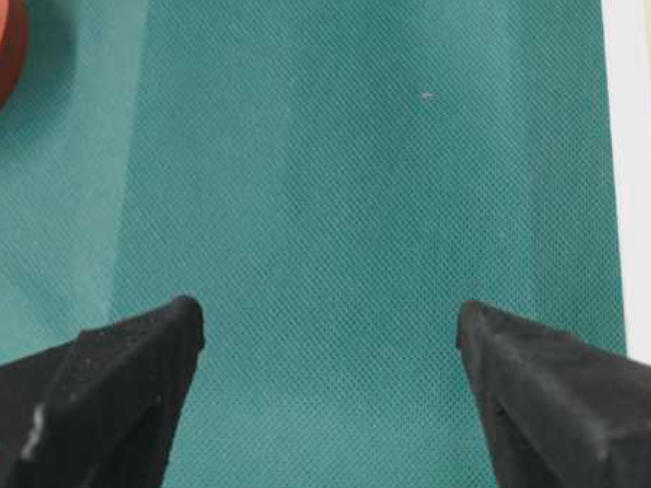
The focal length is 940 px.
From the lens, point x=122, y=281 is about 25.5 cm away.
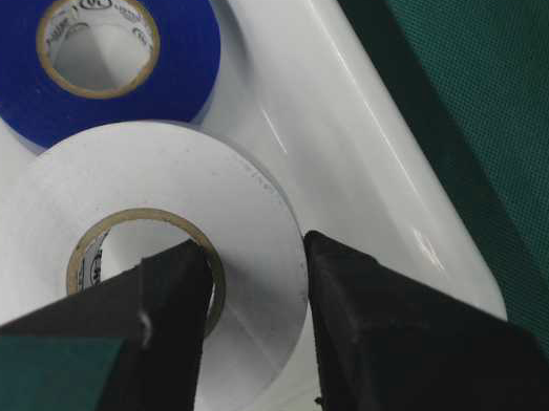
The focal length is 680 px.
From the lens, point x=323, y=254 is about 13.2 cm away.
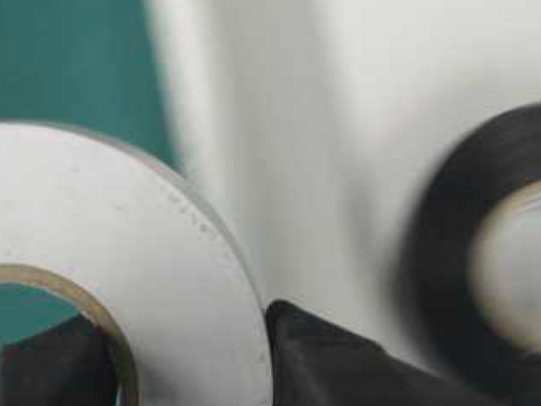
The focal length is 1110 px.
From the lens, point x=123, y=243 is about 13.4 cm away.
